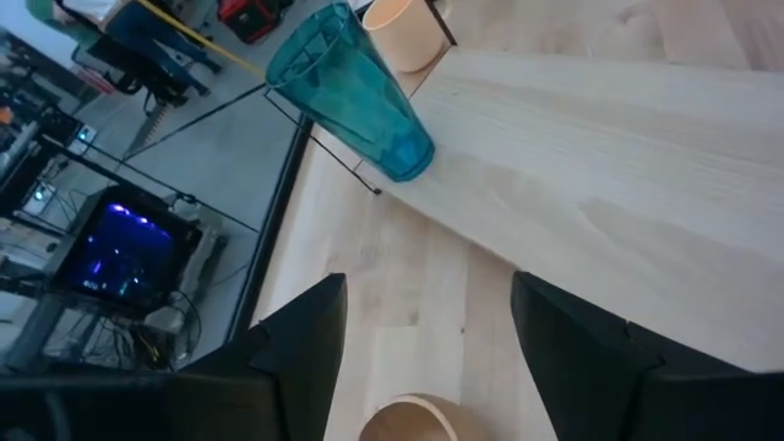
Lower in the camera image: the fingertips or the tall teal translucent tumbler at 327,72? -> the fingertips
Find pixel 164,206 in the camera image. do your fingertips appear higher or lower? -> lower
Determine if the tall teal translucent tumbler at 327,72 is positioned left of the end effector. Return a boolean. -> true
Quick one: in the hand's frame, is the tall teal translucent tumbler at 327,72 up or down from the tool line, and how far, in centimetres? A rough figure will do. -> 6 up
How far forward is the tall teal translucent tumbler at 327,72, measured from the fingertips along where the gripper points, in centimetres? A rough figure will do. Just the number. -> 21
